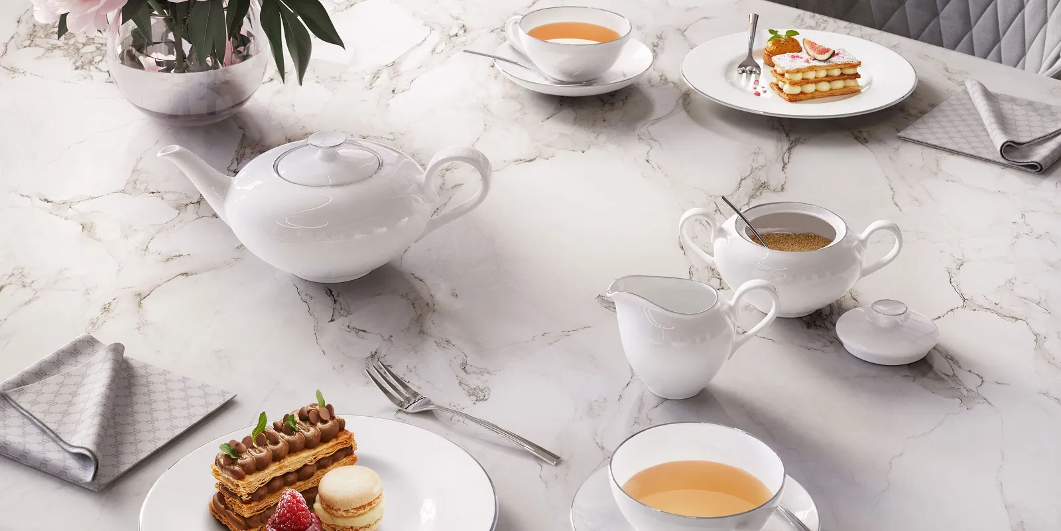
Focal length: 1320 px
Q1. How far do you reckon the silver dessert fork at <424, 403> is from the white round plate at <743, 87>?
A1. About 52.9 centimetres, straight-line.

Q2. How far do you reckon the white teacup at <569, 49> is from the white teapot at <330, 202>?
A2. About 36.3 centimetres, straight-line.

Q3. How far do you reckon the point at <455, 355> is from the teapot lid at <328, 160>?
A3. About 17.0 centimetres, straight-line.

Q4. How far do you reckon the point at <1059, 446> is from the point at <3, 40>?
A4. About 110.1 centimetres, straight-line.

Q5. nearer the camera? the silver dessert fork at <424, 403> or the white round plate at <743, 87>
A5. The silver dessert fork is closer.

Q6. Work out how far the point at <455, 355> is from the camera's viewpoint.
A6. That's 93.5 centimetres.

